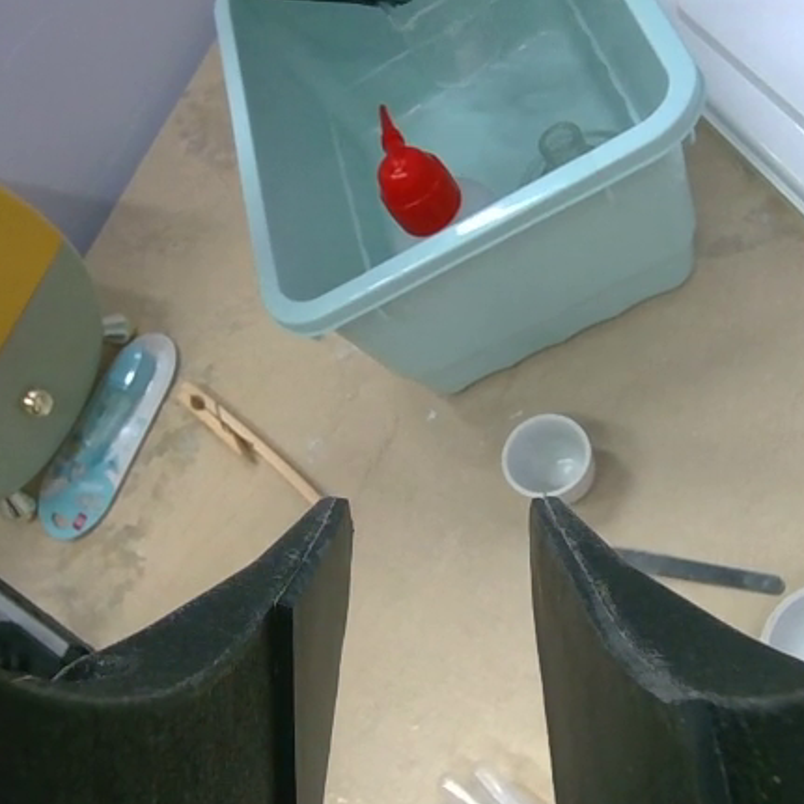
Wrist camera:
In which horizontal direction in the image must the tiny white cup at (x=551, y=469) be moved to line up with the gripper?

left

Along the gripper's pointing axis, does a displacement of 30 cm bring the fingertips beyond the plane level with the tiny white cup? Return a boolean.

true

